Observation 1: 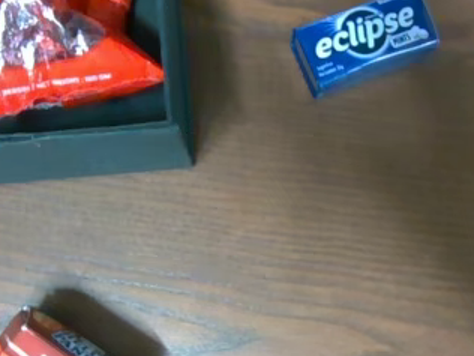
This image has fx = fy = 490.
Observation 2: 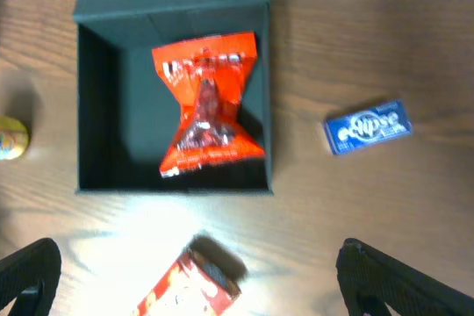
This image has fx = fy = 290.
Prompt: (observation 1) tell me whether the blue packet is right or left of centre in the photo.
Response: right

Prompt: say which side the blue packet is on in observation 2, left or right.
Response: right

